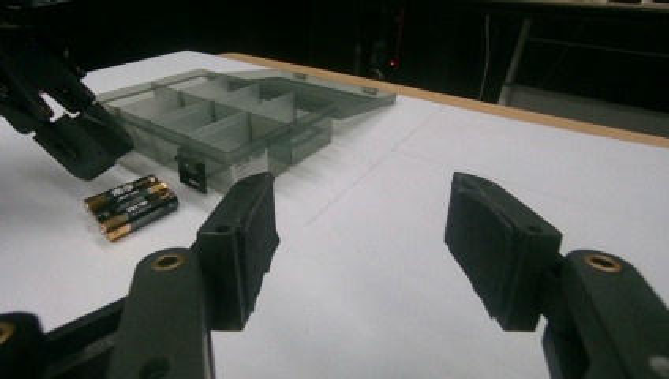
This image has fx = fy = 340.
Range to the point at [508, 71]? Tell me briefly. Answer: Somewhere near 1.473 m.
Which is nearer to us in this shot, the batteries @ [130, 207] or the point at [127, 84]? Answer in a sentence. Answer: The batteries @ [130, 207] are closest.
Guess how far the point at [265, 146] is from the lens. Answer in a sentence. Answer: It's roughly 0.253 m from the lens.
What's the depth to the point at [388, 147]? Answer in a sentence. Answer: The point at [388, 147] sits about 0.332 m away.
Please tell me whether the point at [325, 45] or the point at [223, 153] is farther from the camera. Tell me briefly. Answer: The point at [325, 45], I'd say.
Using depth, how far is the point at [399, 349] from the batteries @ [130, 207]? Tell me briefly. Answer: Around 0.188 m.
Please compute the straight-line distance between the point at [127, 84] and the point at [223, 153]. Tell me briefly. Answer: Roughly 0.349 m in a straight line.
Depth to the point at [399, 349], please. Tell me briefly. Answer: About 0.159 m from the camera.
